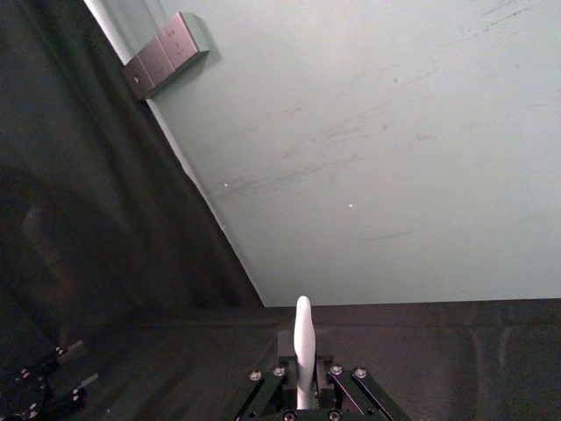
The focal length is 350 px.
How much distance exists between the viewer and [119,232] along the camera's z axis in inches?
36.10

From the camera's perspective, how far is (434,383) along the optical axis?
321 mm

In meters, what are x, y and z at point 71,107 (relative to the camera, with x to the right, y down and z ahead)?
(-0.521, -0.260, 0.856)

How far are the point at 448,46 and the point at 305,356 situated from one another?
0.589m

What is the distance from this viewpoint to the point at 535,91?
526 mm

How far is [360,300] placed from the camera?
0.891m

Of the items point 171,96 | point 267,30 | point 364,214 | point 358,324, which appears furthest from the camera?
point 171,96

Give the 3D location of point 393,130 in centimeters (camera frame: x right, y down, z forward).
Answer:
(21.6, -15.5, 65.8)

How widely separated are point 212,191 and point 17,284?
509mm

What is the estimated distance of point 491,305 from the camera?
37.3 cm

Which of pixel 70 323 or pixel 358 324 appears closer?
pixel 358 324

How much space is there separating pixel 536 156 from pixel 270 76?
1.690 ft

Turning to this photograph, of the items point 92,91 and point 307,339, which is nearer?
point 307,339

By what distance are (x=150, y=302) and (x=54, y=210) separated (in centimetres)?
34.2

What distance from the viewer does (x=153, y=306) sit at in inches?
37.96

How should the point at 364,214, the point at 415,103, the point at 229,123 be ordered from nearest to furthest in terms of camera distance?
the point at 415,103 → the point at 364,214 → the point at 229,123

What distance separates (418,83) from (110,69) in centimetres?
75.6

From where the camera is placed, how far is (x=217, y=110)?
33.46 inches

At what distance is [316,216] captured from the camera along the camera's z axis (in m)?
0.841

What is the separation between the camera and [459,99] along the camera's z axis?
58.0 cm

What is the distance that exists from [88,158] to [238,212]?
0.409 meters

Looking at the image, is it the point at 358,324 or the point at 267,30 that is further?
the point at 267,30

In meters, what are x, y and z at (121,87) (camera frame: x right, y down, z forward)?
(-0.416, -0.326, 0.900)
